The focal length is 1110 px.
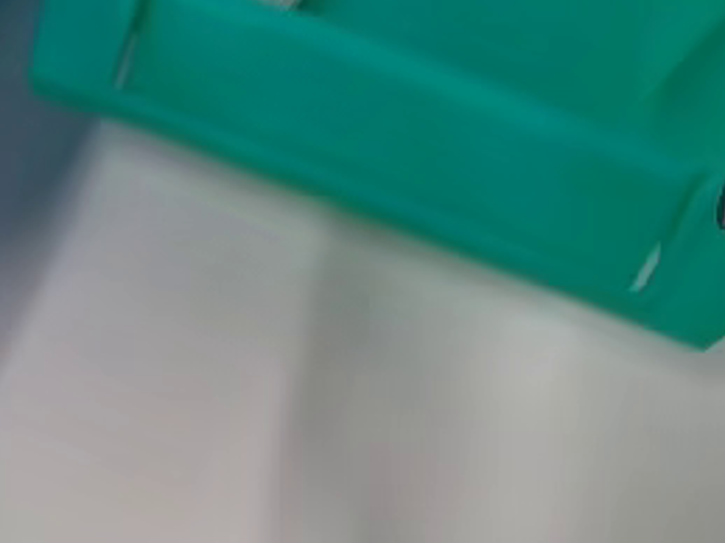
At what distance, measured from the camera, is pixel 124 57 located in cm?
19.1

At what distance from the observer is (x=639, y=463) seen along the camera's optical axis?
0.201 metres

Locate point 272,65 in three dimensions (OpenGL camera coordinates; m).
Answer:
(-0.015, 0.036, -0.190)

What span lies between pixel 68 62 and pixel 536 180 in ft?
0.279

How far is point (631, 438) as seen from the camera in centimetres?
20.3

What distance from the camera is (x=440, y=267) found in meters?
0.206

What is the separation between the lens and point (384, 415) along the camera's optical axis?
19.5cm

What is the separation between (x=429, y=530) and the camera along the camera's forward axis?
0.190m

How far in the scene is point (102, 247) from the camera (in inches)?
7.45

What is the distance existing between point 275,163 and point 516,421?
6.1 centimetres

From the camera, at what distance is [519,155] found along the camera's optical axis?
19.7 cm

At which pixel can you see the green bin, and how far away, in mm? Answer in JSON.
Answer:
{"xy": [390, 110], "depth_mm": 194}

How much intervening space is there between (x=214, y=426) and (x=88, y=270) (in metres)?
0.034

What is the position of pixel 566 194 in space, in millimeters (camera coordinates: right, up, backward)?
(35, 14, -200)

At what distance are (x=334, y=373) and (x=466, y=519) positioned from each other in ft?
0.104
